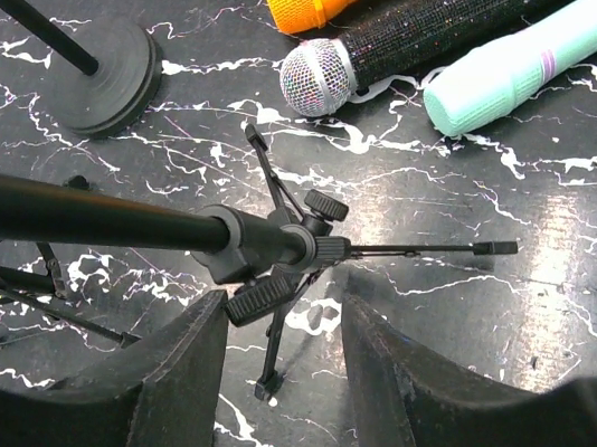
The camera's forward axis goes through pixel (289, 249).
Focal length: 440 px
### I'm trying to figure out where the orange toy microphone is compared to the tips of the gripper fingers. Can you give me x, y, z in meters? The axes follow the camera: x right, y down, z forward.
(0.012, -0.195, 0.162)

